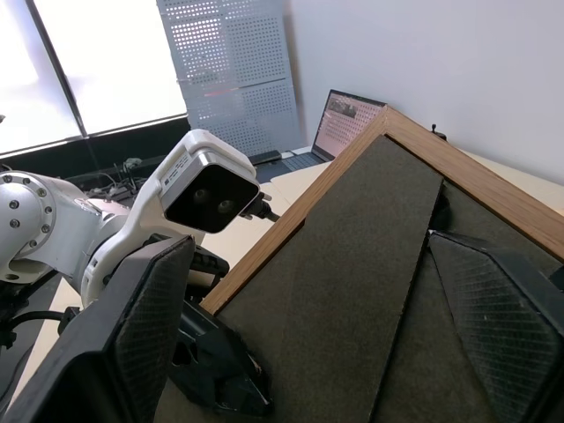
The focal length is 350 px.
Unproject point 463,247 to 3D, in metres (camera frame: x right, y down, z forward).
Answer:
(0.046, 0.009, 0.085)

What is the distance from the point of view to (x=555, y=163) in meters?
0.523

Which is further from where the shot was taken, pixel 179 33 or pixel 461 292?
pixel 179 33

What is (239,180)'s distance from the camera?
0.178m

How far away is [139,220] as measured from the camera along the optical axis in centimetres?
17.5

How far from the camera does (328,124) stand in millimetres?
1061

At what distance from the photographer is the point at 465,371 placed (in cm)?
9.3

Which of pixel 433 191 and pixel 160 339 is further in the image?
pixel 433 191

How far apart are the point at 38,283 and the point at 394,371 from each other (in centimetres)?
25.4

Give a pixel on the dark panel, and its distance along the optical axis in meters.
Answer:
[352,291], 0.115 meters

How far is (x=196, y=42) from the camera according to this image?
46.91 inches

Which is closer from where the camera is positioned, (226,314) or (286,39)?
(226,314)

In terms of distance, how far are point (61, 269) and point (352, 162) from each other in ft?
0.611

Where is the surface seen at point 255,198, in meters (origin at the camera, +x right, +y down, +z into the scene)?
(-0.013, -0.008, 0.205)

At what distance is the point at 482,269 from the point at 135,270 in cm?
7.6

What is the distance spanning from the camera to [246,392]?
120 mm

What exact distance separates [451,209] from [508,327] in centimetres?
5.1

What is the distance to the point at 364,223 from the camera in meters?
0.121
